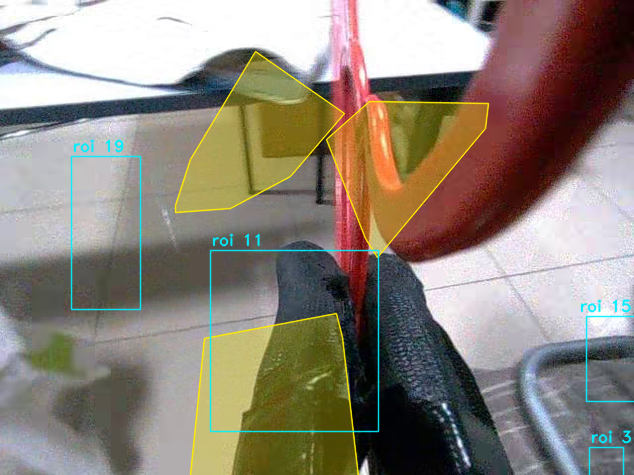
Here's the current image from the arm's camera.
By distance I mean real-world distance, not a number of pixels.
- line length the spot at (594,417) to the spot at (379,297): 0.542 meters.
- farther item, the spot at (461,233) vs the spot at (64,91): The spot at (64,91).
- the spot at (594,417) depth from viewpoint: 0.462 meters.
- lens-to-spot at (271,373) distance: 0.061 meters.
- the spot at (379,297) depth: 0.073 meters.
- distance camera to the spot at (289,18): 0.409 meters.
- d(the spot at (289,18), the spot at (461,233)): 0.422 meters.
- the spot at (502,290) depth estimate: 1.106 meters.
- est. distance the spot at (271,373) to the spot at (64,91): 0.427 meters.
